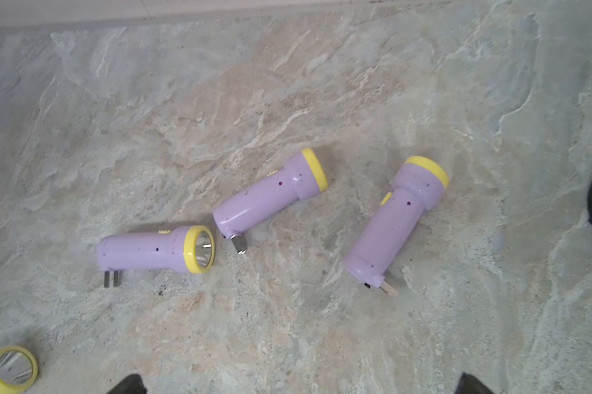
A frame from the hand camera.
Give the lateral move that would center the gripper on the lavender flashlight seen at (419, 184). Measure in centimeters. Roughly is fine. It comes to 11 cm to the right.
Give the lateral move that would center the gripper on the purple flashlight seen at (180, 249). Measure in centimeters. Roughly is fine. It comes to 12 cm to the left.
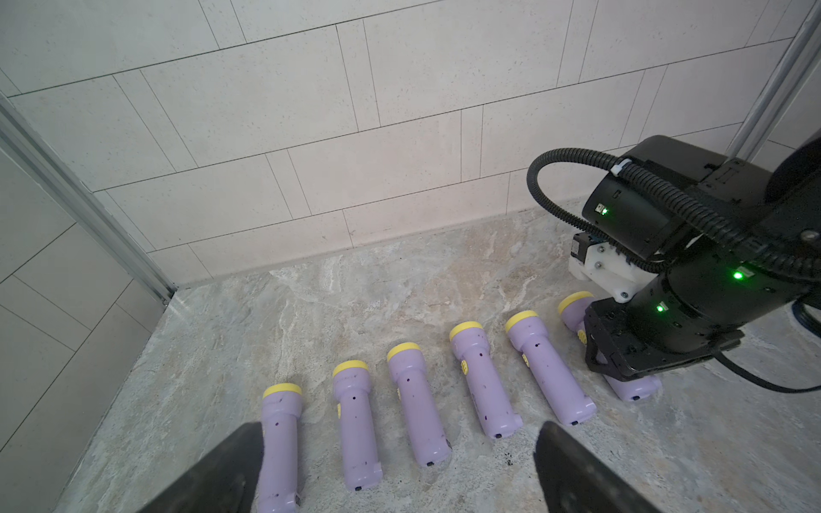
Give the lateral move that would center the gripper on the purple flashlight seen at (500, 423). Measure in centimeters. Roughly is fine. It comes to 10 cm to the right.
